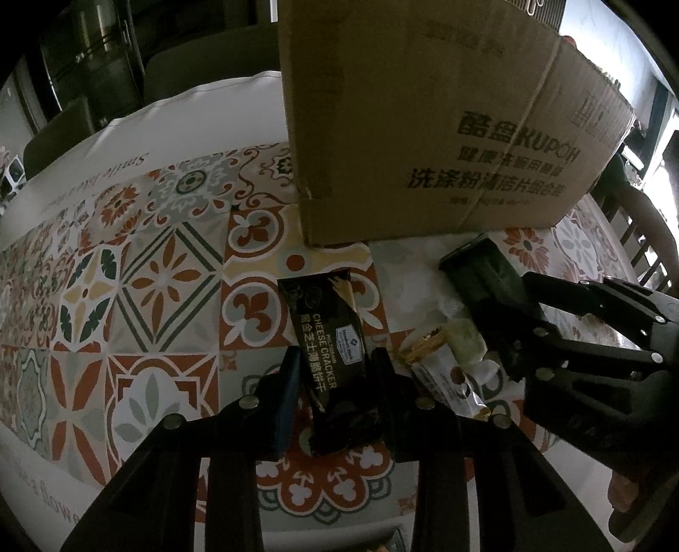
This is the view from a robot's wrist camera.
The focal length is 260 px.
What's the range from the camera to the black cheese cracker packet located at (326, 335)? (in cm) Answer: The camera is separated from the black cheese cracker packet located at (326, 335) by 12.0 cm.
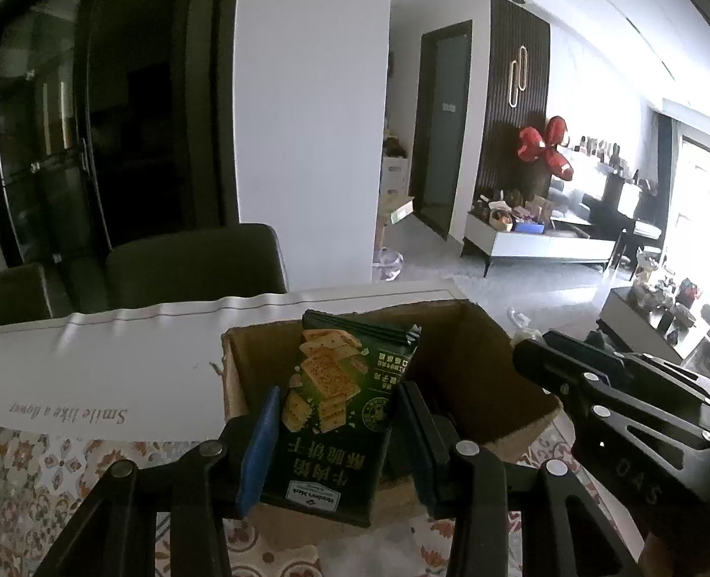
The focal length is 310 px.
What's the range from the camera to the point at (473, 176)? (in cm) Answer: The camera is separated from the point at (473, 176) by 228.2 cm.
